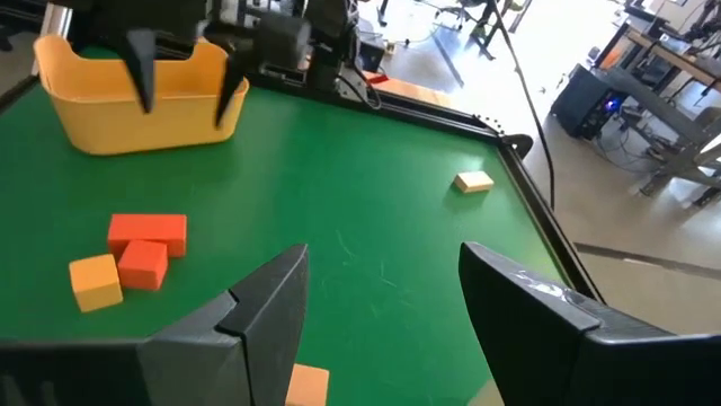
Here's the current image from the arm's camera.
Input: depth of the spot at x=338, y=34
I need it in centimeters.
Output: 55.8 centimeters, roughly.
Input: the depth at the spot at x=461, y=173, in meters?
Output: Approximately 0.580 meters.
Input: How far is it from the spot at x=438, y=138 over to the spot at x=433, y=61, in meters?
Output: Best guess: 3.215 meters.
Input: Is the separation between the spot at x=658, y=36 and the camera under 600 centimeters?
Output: Yes
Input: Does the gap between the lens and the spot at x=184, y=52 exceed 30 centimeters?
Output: Yes
